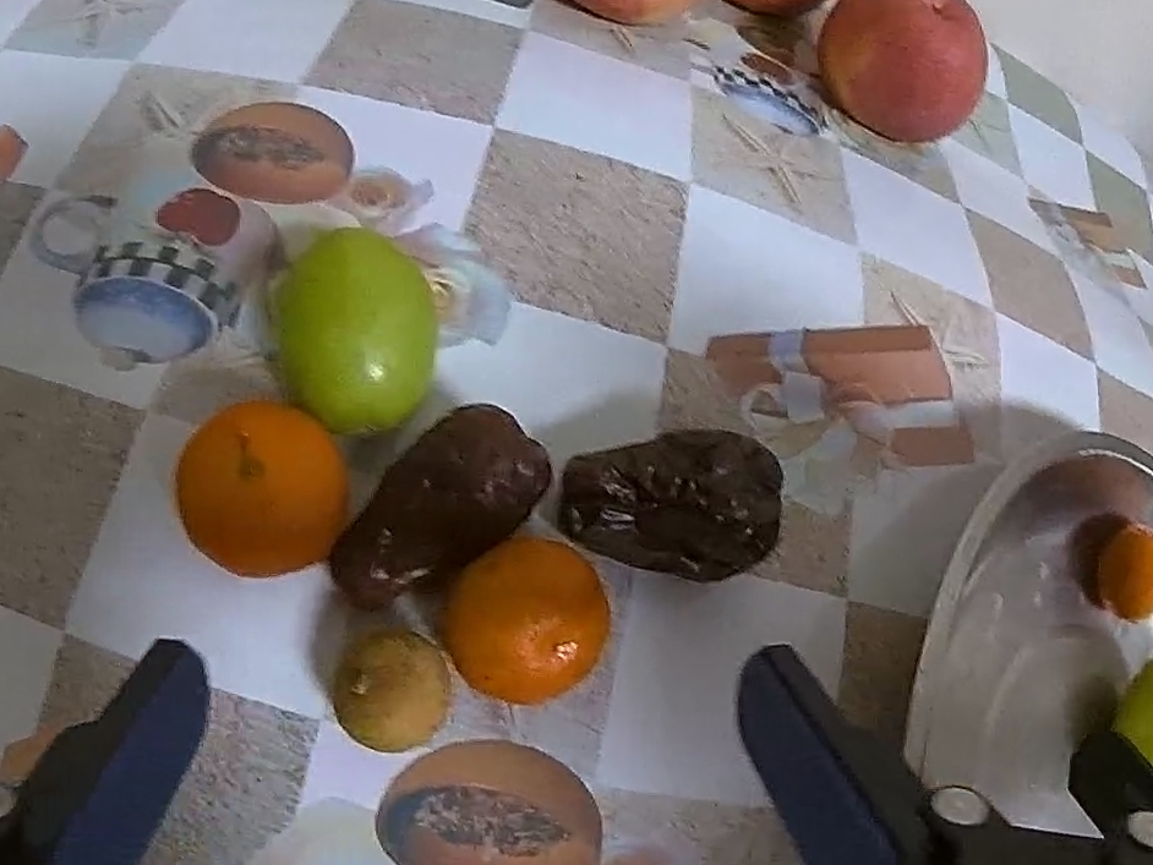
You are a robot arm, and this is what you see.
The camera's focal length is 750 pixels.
Is there more horizontal room between the small yellow fruit at (393, 689) and the right edge of the photo than between it and the left edge? yes
Which side should I shove the small yellow fruit at (393, 689) from, right or left, so it slides out of the frame across the closer side edge? right
